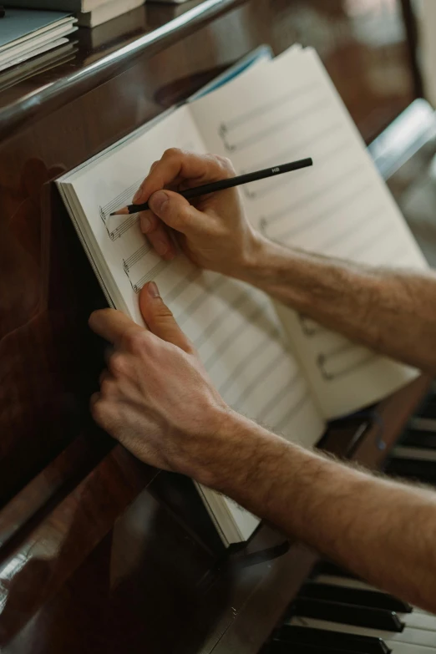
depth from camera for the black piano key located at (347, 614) 35.7 in
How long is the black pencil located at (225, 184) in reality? 6.2 in
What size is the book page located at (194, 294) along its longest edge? 10.7 in
